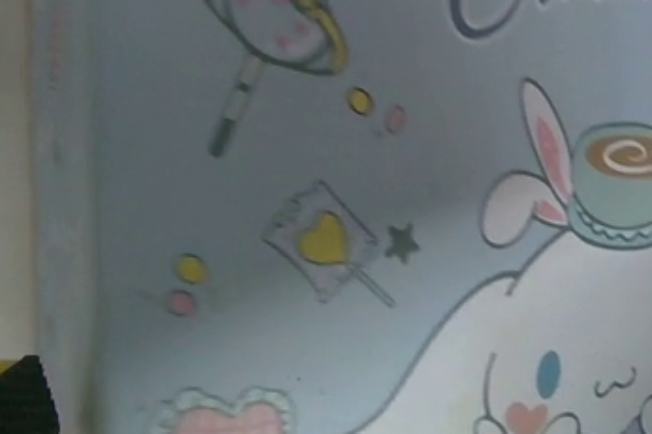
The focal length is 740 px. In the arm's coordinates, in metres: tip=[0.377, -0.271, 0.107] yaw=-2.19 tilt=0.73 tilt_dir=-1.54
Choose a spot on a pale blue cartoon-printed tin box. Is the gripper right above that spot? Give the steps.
Pale blue cartoon-printed tin box: at (361, 47)
Spot straight below the gripper: (350, 361)
Gap right in the picture ≈ 0.002 m
Gap up in the picture ≈ 0.044 m
Picture right, in the arm's axes = (cos(yaw), sin(yaw)) = (cos(-2.19), sin(-2.19)) = (-0.580, -0.814)
Picture up, in the arm's axes = (-sin(yaw), cos(yaw)) = (0.814, -0.580)
Move = gap right · picture right + gap up · picture up = 0.002 · (-0.580, -0.814) + 0.044 · (0.814, -0.580) = (0.035, -0.027) m
Goal = tip + move = (0.377, -0.271) + (0.035, -0.027) = (0.412, -0.298) m
Length of the move = √(0.035² + (-0.027)²) = 0.044 m
Lined up (within 0.02 m)? 0.044 ≥ 0.02, so no
